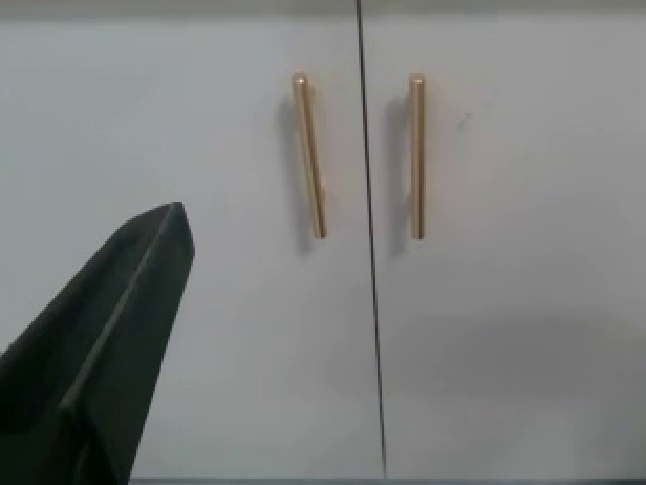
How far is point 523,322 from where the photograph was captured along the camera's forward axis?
645mm

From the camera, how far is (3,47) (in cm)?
48.6

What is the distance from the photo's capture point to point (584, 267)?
0.591 meters

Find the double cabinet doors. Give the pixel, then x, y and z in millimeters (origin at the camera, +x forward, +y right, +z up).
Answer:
(567,244), at (574, 210, -1)

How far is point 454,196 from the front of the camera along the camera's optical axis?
545mm

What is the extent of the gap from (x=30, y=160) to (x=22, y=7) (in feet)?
0.424

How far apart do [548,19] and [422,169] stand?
0.139 m

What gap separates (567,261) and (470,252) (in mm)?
87

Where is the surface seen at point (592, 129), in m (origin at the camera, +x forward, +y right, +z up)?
(0.491, 0.199, 0.084)

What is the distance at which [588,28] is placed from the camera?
1.433 feet

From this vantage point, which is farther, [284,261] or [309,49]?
[284,261]

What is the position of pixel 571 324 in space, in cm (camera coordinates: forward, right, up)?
(64.3, 24.0, -7.9)

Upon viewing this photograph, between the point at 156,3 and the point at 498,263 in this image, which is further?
the point at 498,263

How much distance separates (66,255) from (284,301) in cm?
19.4

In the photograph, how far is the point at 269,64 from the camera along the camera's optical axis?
476mm

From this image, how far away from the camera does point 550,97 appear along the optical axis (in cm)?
47.5

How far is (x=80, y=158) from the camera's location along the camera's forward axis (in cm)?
54.8

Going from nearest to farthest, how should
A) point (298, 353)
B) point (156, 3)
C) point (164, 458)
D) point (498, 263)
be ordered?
point (156, 3)
point (498, 263)
point (298, 353)
point (164, 458)
